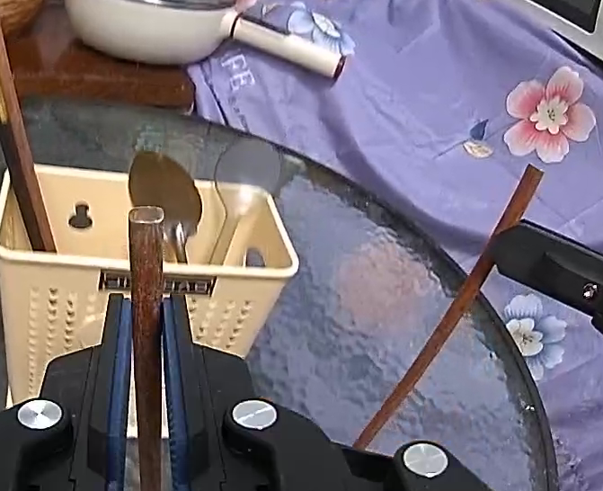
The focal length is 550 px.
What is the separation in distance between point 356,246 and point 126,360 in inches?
19.51

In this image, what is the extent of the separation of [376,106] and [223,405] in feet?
2.665

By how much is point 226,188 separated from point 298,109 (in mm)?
580

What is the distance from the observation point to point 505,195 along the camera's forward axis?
0.802 meters

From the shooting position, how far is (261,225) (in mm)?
299

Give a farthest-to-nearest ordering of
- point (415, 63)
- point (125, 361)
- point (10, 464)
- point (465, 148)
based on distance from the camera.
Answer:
point (415, 63) → point (465, 148) → point (125, 361) → point (10, 464)

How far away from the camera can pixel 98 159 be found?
0.560m

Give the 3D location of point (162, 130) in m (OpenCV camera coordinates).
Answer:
(-0.171, -0.142, 0.657)

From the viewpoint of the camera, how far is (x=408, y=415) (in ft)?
1.406

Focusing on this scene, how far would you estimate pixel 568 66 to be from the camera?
2.633ft

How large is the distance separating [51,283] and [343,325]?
0.302 meters

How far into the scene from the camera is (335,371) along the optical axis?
44.1cm

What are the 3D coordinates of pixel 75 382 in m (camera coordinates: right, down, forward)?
(-0.038, 0.025, 0.090)

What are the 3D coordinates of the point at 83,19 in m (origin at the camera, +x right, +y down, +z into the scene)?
(-0.313, -0.333, 0.717)

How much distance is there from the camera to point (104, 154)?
1.887 ft

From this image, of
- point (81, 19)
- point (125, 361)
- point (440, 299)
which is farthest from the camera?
point (81, 19)

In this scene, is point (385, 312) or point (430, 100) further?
point (430, 100)

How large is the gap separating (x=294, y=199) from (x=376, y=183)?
23.2 cm

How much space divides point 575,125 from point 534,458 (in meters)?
0.547

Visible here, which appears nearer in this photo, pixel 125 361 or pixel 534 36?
pixel 125 361

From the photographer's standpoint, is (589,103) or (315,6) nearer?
(589,103)

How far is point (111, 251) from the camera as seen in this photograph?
302mm

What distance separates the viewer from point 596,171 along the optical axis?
74.6 centimetres
